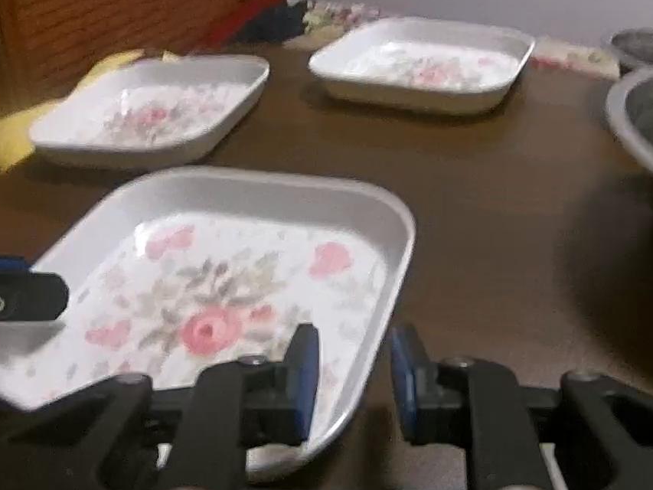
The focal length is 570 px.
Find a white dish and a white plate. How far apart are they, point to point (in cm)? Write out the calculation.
White dish: pixel (429, 66), depth ≈ 42.1 cm
White plate: pixel (191, 269), depth ≈ 20.3 cm
Difference across the image ≈ 17.4 cm
Depth difference = 42.1 − 20.3 = 21.8 cm
Distance = √(difference across the image² + depth difference²) = √(17.4² + 21.8²) = 27.9 cm
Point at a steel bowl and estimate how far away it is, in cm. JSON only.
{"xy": [651, 45], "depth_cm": 37.3}
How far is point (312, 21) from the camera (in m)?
1.430
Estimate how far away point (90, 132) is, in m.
0.369
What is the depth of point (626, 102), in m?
0.221
